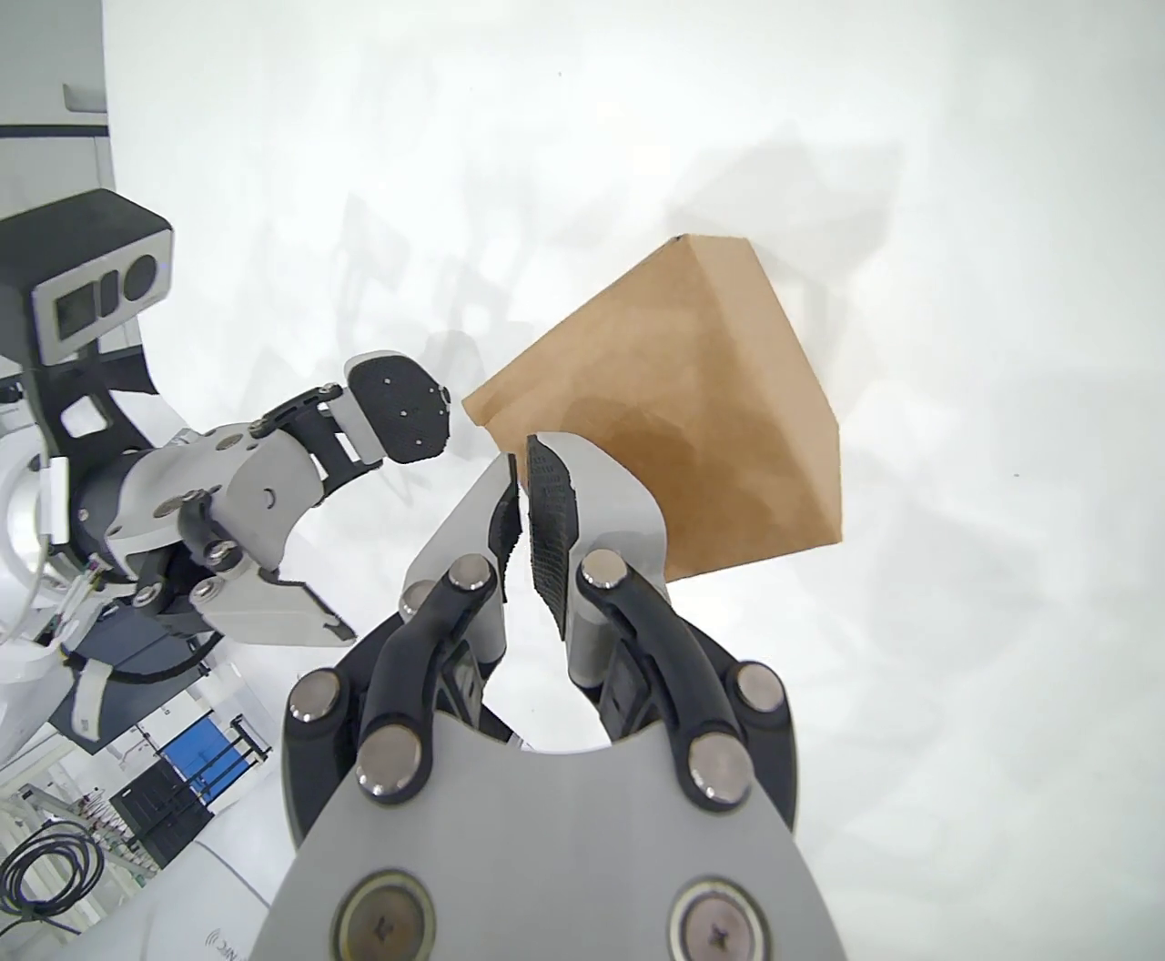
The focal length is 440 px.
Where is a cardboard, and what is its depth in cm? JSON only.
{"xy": [685, 371], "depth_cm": 11.5}
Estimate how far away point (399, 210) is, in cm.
22.6
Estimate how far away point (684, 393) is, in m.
0.12
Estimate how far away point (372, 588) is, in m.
0.41
